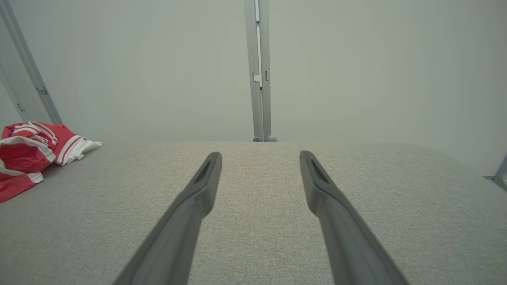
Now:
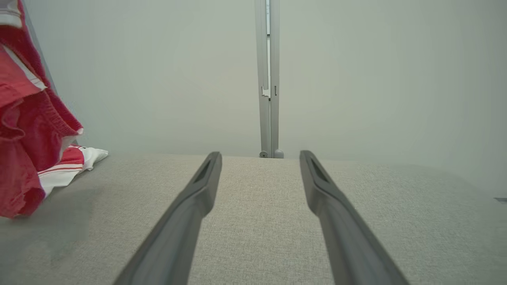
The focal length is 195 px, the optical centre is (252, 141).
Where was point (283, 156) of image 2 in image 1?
[276, 140]
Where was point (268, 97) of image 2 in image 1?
[260, 83]
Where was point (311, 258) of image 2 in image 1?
[300, 225]
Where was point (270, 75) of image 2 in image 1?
[261, 60]
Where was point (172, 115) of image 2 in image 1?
[164, 104]
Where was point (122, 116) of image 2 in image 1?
[113, 106]
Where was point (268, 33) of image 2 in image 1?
[258, 20]
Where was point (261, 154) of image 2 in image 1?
[255, 139]
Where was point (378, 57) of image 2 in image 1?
[366, 40]
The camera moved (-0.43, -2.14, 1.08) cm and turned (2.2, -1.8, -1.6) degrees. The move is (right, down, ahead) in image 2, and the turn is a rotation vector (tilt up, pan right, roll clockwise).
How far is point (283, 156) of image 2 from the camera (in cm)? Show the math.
In image 1: (276, 140)
Lens distortion: small
Corrected for the turn = (276, 140) rotated by (-2.2, 1.8, 1.6) degrees = (282, 148)
Disparity in y = 148 - 156 = -8 px, too small to triangulate
Depth ≈ 71.6 cm
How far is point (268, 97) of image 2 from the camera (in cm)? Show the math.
In image 1: (260, 83)
Lens distortion: small
Corrected for the turn = (260, 83) rotated by (-2.2, 1.8, 1.6) degrees = (268, 91)
Disparity in y = 91 - 97 = -6 px, too small to triangulate
Depth ≈ 67.2 cm
